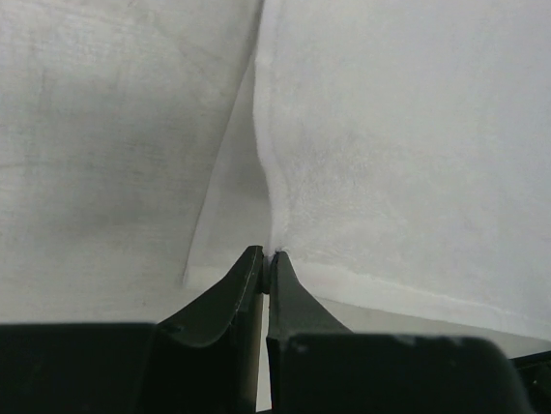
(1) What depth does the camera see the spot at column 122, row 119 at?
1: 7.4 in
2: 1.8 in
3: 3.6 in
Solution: 1
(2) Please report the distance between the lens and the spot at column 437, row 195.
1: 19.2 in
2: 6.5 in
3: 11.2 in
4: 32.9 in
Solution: 3
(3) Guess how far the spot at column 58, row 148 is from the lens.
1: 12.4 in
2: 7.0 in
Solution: 2
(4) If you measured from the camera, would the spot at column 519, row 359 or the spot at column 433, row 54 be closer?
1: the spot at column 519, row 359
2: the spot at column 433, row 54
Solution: 2
